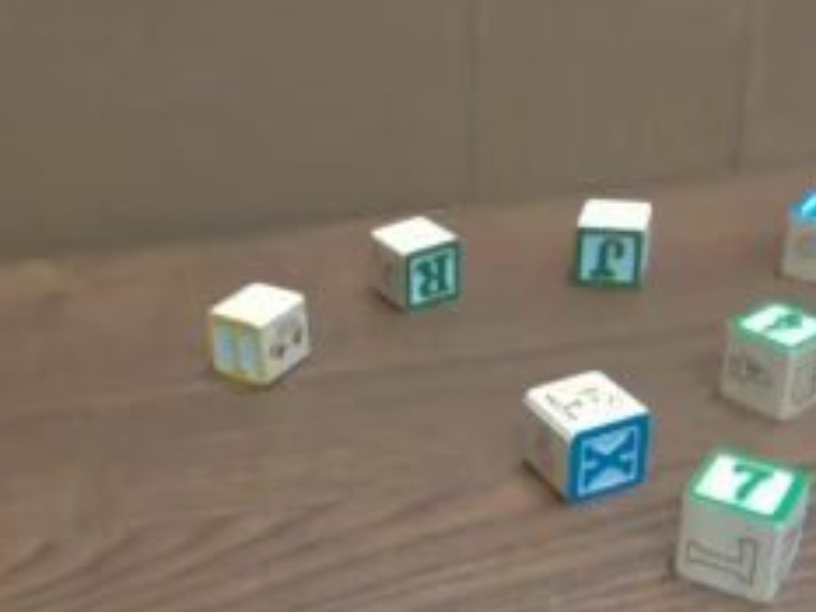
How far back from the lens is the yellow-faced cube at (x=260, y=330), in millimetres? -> 462 millimetres
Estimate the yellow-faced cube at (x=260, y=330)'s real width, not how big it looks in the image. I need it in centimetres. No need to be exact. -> 4 centimetres
